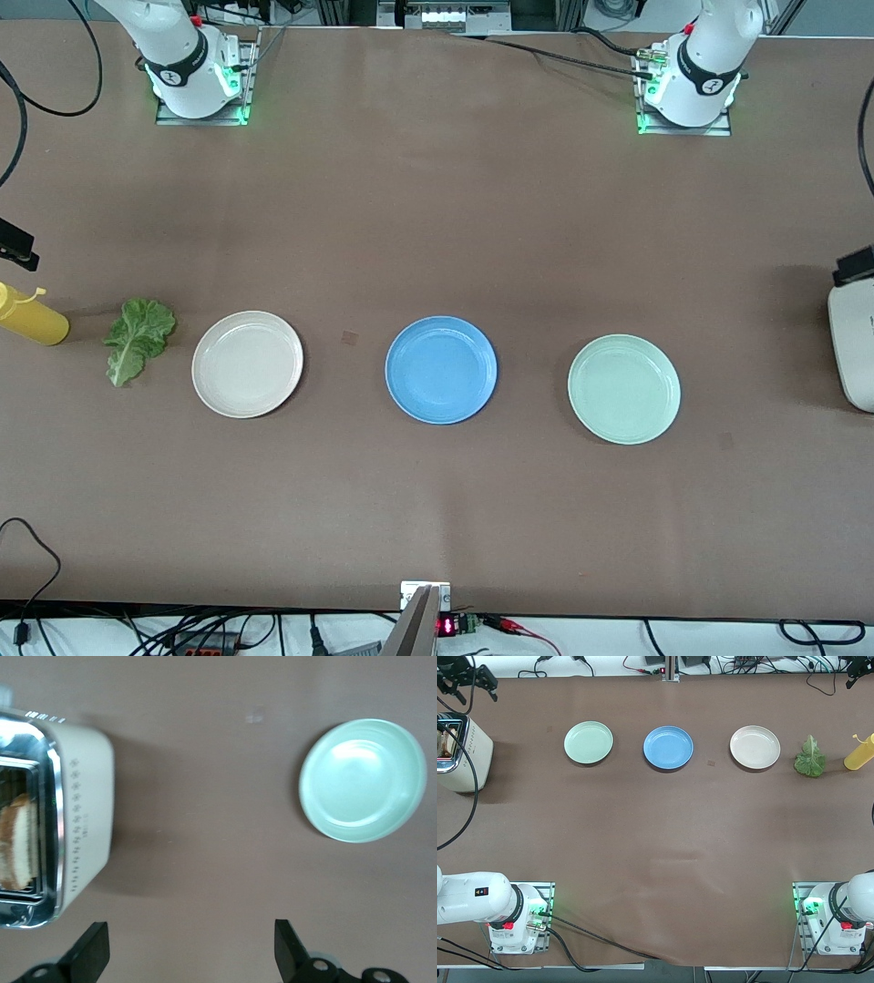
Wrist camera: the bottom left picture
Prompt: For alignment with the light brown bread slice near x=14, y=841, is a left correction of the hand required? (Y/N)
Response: Y

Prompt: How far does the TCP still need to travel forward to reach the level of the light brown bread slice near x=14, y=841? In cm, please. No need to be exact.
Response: 11 centimetres

